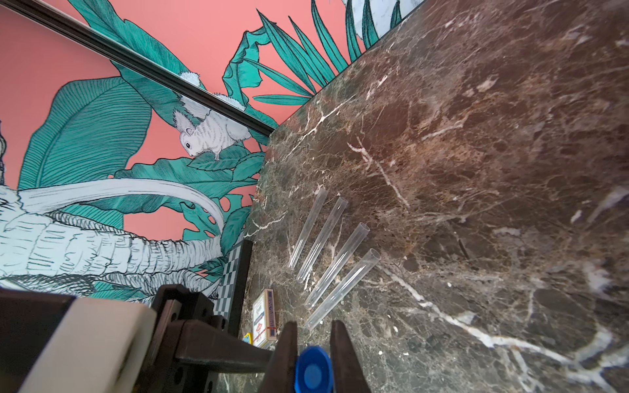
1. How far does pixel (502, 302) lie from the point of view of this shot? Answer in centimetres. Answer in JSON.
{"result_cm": 15.6}
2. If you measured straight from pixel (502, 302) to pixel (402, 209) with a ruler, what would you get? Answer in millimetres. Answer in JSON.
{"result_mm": 112}
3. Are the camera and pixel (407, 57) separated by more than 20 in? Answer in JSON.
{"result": false}
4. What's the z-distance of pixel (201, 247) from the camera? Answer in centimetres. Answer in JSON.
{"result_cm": 68.2}
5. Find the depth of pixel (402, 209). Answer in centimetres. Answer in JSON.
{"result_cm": 24.4}
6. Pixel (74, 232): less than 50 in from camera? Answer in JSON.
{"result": true}
